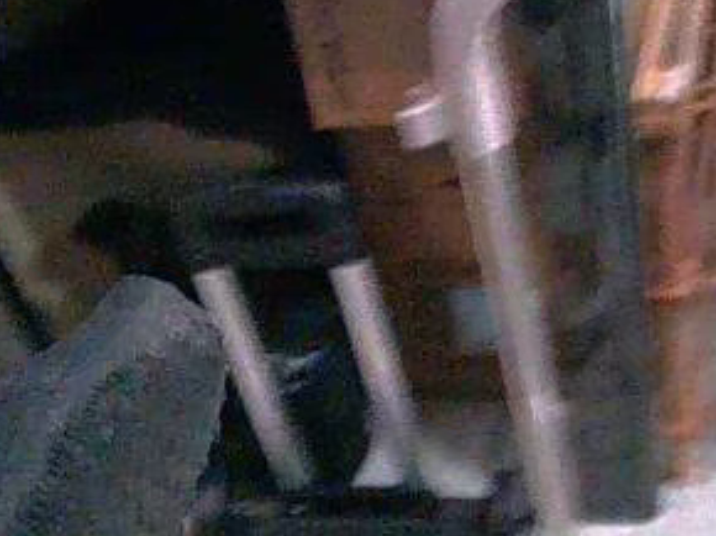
Q1. So how far away from us is the spot at (381,505) in this picture? Use centimetres.
A1. 102.7 centimeters.

Q2. How far back from the lens is the spot at (3,216)? Use centimetres.
A2. 107.0 centimeters.

Q3. Which has the larger depth value, the spot at (598,18) or the spot at (258,213)?
A3. The spot at (258,213).

Q4. distance from camera to the spot at (687,322)? Use centimetres.
A4. 90.5 centimeters.

Q5. Is distance camera to the spot at (6,186) smaller than 72 centimeters? (yes/no)
A5. No.

Q6. How long would a straight line from the spot at (124,435) to the spot at (381,505) be? Use centimetres.
A6. 97.4 centimeters.

